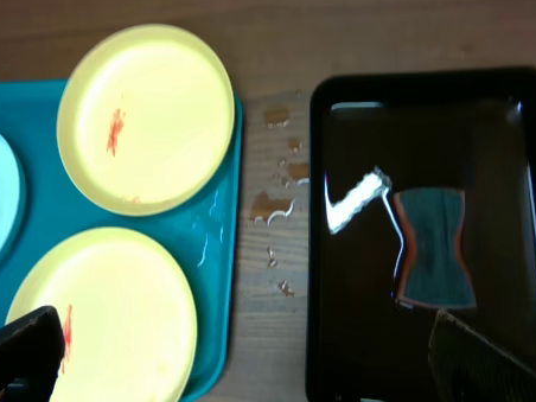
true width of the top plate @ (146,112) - 185 mm
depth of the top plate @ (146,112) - 391 mm
